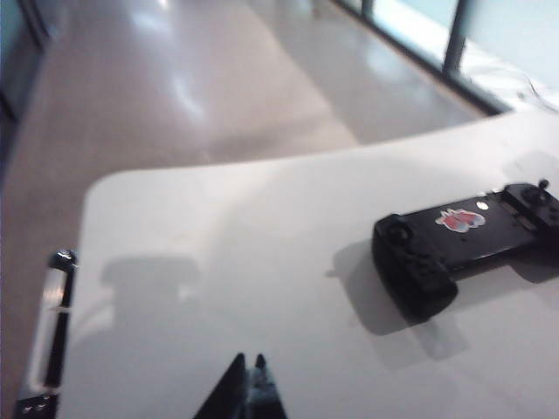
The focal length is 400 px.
how much further does the gripper need to advance to be level with the black bracket @ (58,332)
No need to be exact.
Roughly 23 cm
how much further does the gripper need to advance to be level with the remote control @ (463,240)
No need to be exact.
Roughly 28 cm
Where's the black bracket @ (58,332) relative to the claw, left or right?
Left
Does the remote control @ (463,240) appear on the right-hand side relative to the gripper?
Yes
